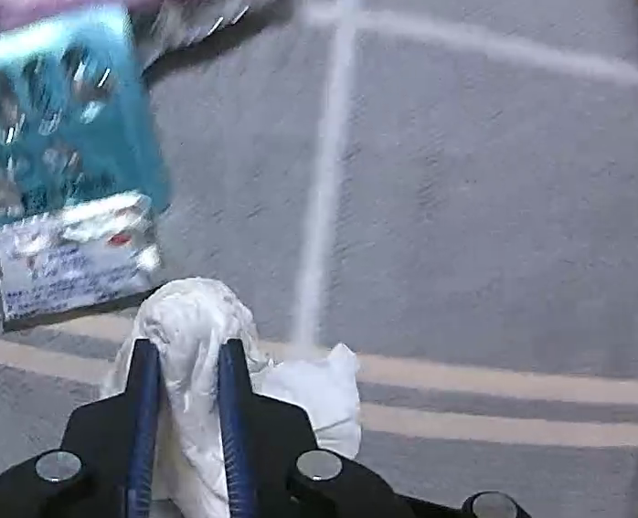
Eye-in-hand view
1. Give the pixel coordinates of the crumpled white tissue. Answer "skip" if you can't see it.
(196,332)
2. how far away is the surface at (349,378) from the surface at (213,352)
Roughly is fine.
6 cm
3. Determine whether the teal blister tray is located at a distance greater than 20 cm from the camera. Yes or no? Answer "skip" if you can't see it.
No
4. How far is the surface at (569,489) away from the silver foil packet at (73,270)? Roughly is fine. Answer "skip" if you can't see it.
18 cm
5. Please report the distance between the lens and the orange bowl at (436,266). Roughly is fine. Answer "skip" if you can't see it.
skip
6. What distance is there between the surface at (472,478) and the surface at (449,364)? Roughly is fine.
4 cm
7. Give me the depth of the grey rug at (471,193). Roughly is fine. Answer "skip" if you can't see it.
18 cm
